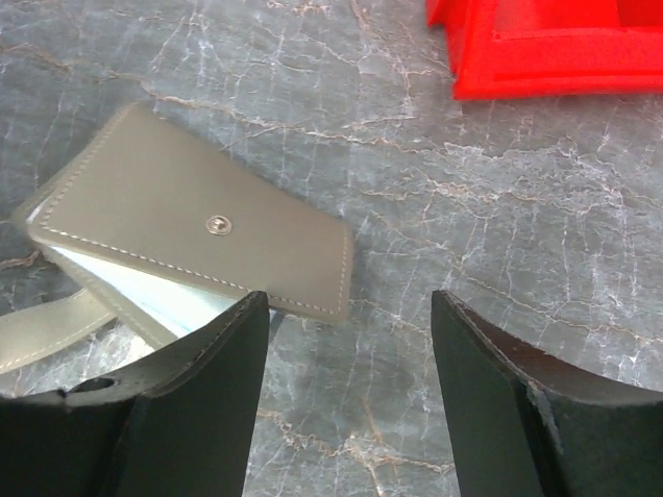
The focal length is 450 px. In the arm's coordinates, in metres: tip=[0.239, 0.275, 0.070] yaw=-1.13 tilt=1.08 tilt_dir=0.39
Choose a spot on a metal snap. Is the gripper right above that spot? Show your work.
Metal snap: at (219, 225)
Spot straight below the gripper: (342, 307)
Offset right in the image ≈ -0.052 m
Offset up in the image ≈ 0.033 m
Image right, in the arm's axes = (cos(yaw), sin(yaw)) = (cos(-1.13), sin(-1.13)) = (0.427, -0.904)
Image up, in the arm's axes = (-sin(yaw), cos(yaw)) = (0.904, 0.427)
Move = offset right · image right + offset up · image up = -0.052 · (0.427, -0.904) + 0.033 · (0.904, 0.427) = (0.008, 0.061) m
New position = tip + move = (0.239, 0.275) + (0.008, 0.061) = (0.247, 0.336) m
Distance to move = √(0.008² + 0.061²) = 0.062 m
Lined up (within 0.02 m)? 0.062 ≥ 0.02, so no
